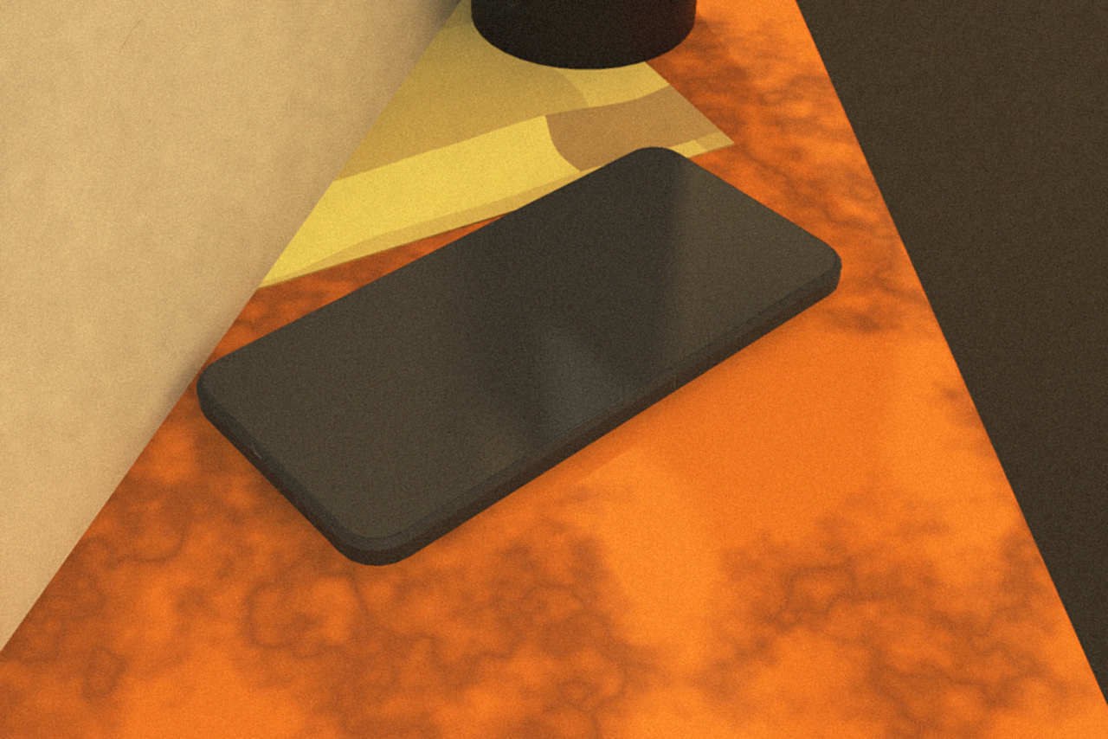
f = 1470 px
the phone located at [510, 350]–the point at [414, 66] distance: 15.0 centimetres
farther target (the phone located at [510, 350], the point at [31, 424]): The phone located at [510, 350]
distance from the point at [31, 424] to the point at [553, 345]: 12.4 centimetres
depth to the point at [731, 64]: 47.5 centimetres
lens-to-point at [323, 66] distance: 40.0 centimetres
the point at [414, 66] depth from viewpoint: 47.0 centimetres
